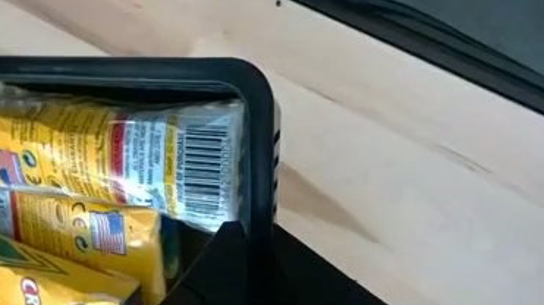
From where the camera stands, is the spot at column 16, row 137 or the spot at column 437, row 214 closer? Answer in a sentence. The spot at column 16, row 137 is nearer.
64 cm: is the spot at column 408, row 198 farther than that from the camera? No
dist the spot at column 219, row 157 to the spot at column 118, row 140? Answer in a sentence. It comes to 3.0 cm.
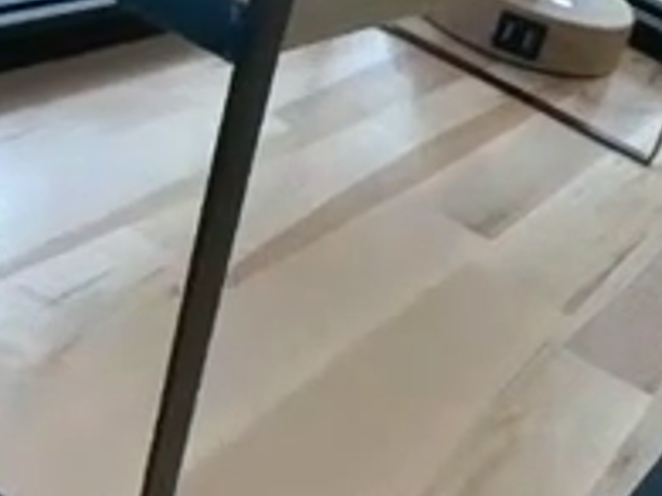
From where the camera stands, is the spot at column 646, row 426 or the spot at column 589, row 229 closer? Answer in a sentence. The spot at column 646, row 426 is nearer.
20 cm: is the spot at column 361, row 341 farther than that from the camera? Yes
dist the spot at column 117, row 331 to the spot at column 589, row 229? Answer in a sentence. It comes to 17.2 cm.
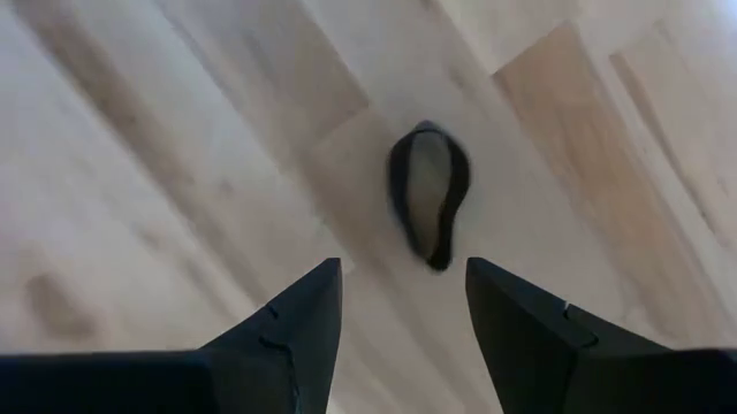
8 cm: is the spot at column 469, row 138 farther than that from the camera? Yes
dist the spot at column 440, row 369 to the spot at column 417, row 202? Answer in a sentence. It comes to 7.5 cm.
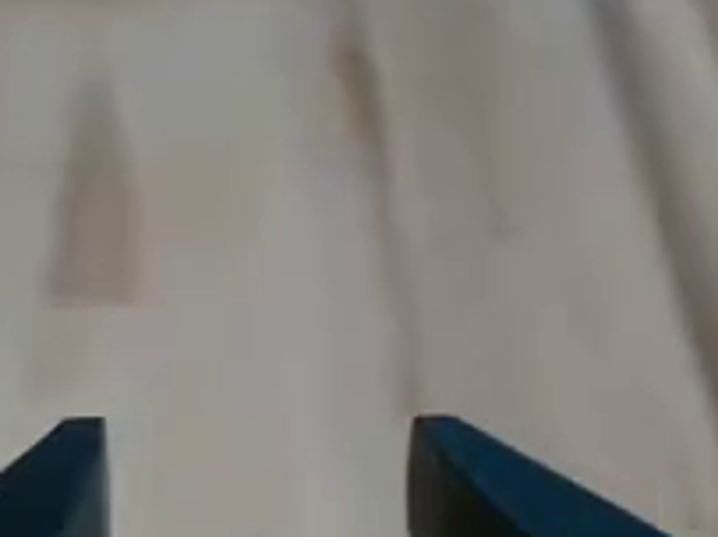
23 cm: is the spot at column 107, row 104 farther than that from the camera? Yes
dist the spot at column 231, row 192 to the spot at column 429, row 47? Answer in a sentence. It comes to 10.4 cm.
